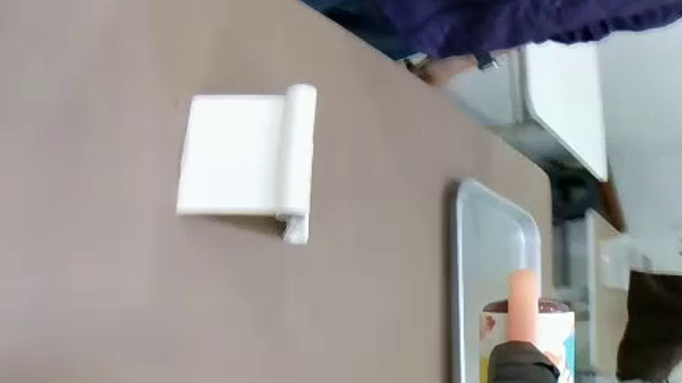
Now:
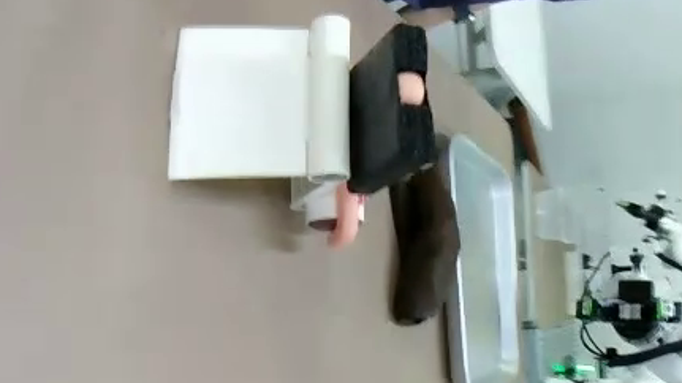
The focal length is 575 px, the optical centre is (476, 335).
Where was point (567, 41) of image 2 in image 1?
[646, 93]
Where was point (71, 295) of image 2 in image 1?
[96, 286]
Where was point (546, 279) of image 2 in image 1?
[610, 326]
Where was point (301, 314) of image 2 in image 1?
[289, 322]
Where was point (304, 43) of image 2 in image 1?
[282, 107]
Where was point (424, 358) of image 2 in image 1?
[428, 378]
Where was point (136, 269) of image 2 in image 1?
[147, 274]
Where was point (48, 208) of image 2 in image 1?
[84, 225]
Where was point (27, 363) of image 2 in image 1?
[59, 327]
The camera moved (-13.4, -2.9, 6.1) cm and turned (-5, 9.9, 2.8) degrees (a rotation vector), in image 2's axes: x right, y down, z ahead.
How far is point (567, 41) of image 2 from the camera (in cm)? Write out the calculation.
Match in image 1: (646, 93)
Lens distortion: too large to triangulate
Depth by eye ≈ 298.5 cm
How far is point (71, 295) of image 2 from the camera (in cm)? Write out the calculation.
Match in image 1: (96, 286)
Lens distortion: too large to triangulate
Depth by eye ≈ 23.8 cm
